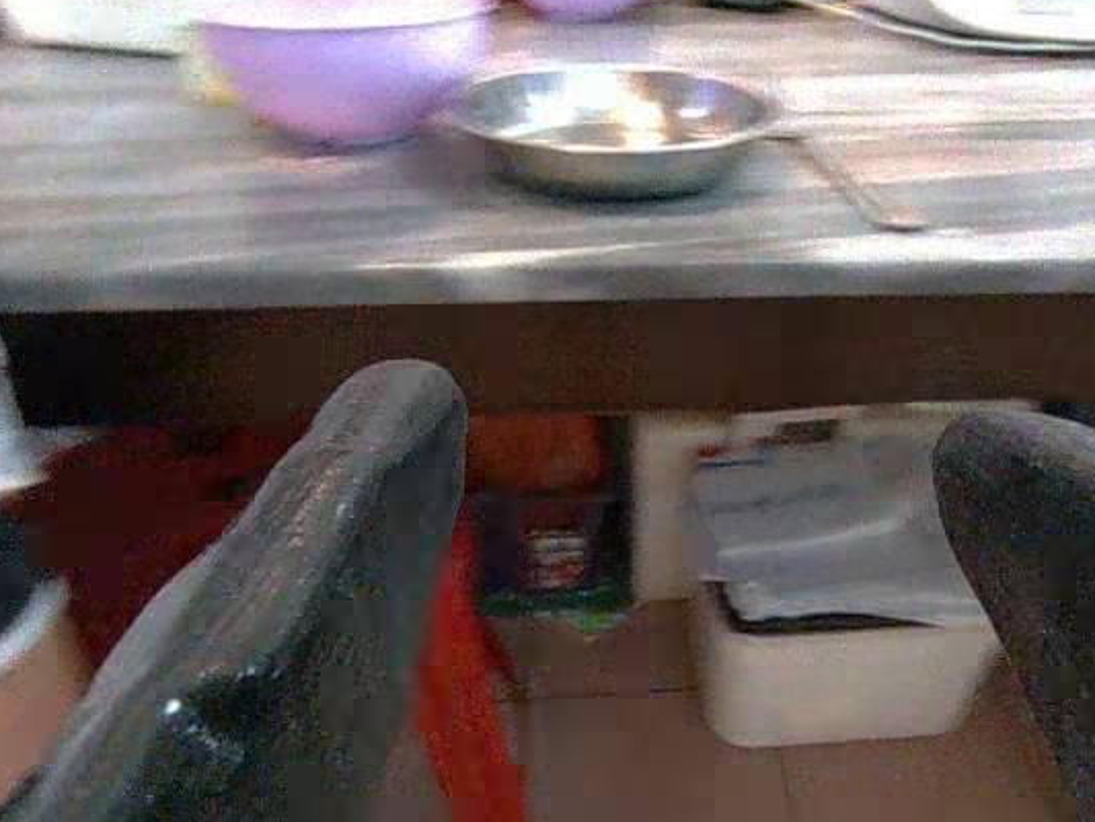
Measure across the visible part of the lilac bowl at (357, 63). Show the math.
Actual size ≈ 12.1 cm
Edge pixels: (214, 63), (477, 63)
Apparent size = 477 - 214 = 263 px
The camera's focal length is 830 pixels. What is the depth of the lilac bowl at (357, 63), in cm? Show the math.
Distance from the camera = focal length * actual size / apparent size = 830 * 12.1 / 263 = 38.2 cm
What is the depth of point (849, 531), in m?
0.848
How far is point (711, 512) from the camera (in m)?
0.865
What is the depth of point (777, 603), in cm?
80.0
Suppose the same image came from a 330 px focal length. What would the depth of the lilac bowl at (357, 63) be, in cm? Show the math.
Distance from the camera = focal length * actual size / apparent size = 330 * 12.1 / 263 = 15.2 cm
